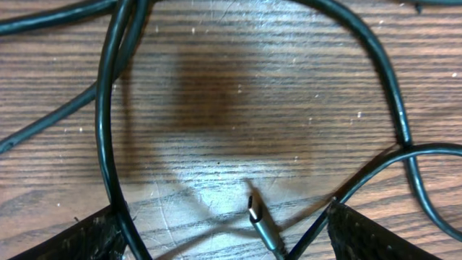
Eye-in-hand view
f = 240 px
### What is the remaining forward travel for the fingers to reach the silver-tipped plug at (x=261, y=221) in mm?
Approximately 13 millimetres

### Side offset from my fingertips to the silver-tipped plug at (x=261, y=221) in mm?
Right: 16 millimetres

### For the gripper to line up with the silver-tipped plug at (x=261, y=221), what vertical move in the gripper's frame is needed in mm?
Down: 18 millimetres

